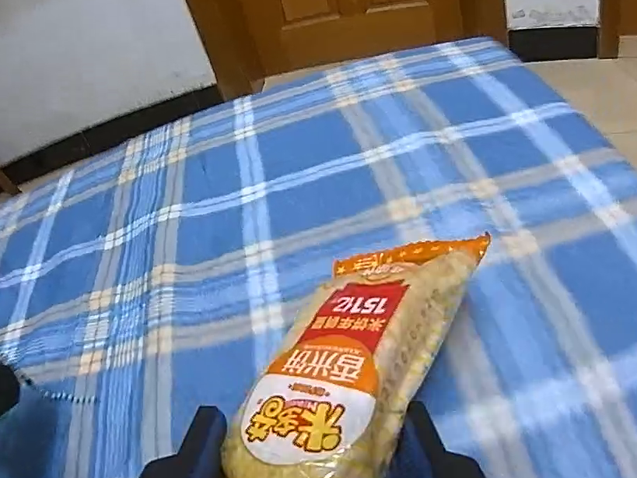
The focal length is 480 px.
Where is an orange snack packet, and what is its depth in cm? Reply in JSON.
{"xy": [346, 377], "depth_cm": 11.1}
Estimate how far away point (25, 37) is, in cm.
127.7
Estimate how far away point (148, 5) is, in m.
1.258
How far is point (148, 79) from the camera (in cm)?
147.1
